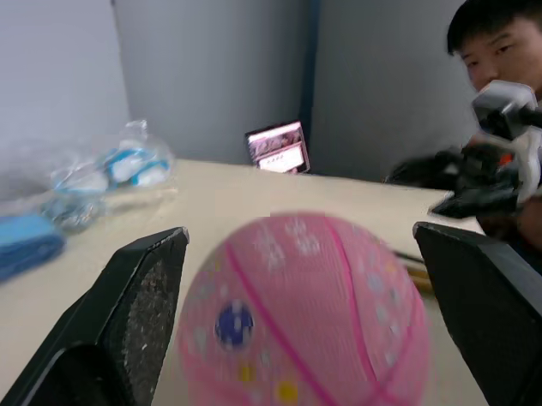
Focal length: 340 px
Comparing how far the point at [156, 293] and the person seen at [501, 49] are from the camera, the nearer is the point at [156, 293].
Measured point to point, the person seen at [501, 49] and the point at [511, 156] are 16.5 inches apart.
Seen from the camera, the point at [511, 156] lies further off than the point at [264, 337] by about 6.2 inches.
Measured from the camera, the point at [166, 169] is 26.6 inches away.
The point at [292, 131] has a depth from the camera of 42.8 inches.
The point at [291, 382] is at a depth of 5.6 inches.
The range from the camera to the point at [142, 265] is 2.7 inches.
